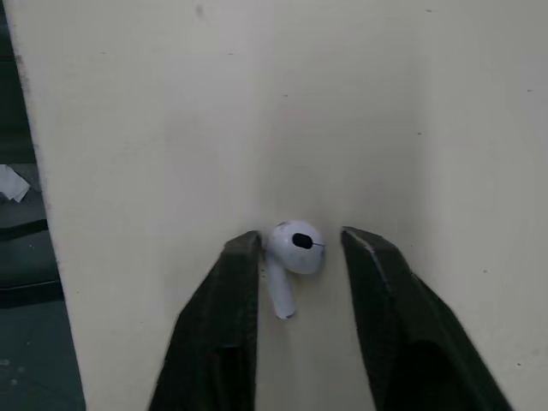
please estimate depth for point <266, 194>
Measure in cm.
Approx. 10.6 cm.
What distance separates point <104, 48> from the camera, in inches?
Approx. 4.0 in.
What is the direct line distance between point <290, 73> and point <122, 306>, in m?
Approx. 0.093 m.
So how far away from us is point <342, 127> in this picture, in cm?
Approx. 10.5 cm.
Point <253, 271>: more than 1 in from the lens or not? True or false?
True.
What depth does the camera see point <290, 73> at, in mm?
Approx. 102 mm.
